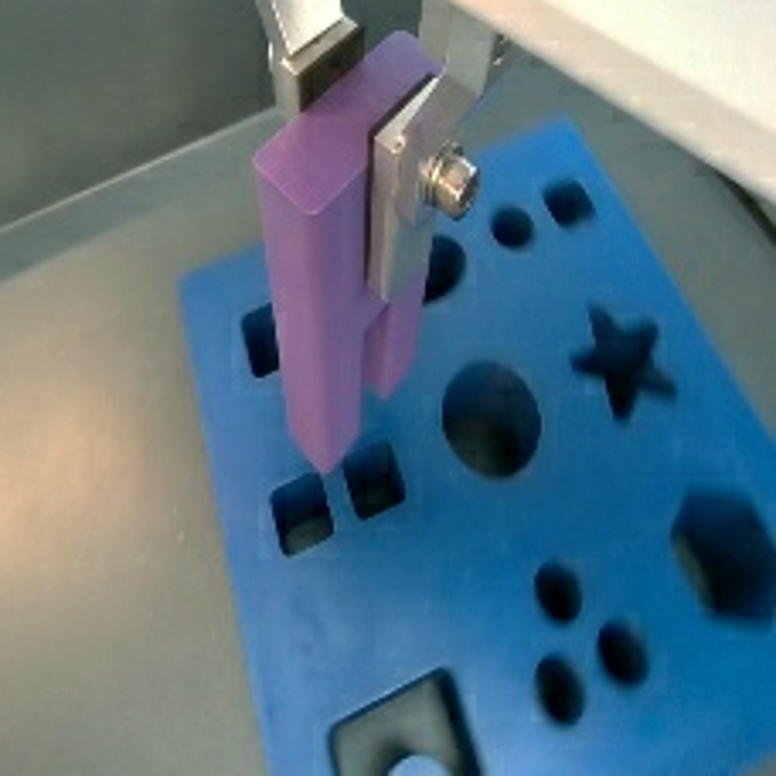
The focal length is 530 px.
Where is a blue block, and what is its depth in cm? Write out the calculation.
Pixel: (553, 542)
Endpoints: (224, 524), (760, 426)
Size in pixels = sqrt((760 - 224)^2 + (524 - 426)^2) = 545 px
Actual size ≈ 23.0 cm
Distance = focal length * actual size / size in pixels = 530 * 23.0 / 545 = 22.4 cm
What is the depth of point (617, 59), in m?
0.064
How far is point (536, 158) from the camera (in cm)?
28.9
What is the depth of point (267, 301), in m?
0.264
